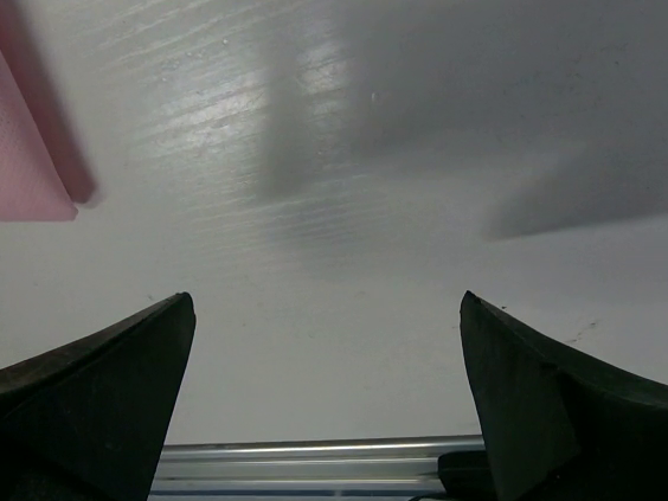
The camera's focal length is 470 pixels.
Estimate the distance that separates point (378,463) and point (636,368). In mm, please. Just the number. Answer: 164
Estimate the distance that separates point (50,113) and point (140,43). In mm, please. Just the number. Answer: 48
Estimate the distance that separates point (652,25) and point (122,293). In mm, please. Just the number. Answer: 221
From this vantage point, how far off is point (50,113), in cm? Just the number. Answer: 15.9
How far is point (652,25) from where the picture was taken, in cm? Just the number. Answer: 11.2
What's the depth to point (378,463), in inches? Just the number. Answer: 11.5
